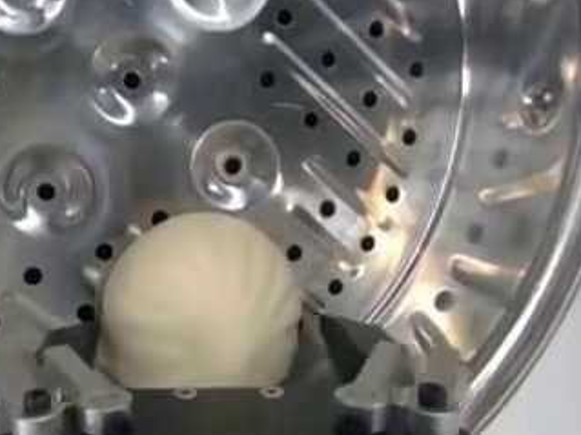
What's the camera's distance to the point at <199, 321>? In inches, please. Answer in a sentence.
In this image, the depth of the point at <199, 321> is roughly 8.6 in.
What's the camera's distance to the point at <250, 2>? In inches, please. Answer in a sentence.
In this image, the depth of the point at <250, 2> is roughly 8.9 in.
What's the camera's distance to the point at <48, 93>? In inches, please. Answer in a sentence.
In this image, the depth of the point at <48, 93> is roughly 7.9 in.
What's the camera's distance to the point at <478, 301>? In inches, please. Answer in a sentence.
In this image, the depth of the point at <478, 301> is roughly 9.4 in.
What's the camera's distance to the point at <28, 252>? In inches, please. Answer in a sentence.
In this image, the depth of the point at <28, 252> is roughly 8.2 in.
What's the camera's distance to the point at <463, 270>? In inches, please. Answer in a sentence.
In this image, the depth of the point at <463, 270> is roughly 9.6 in.
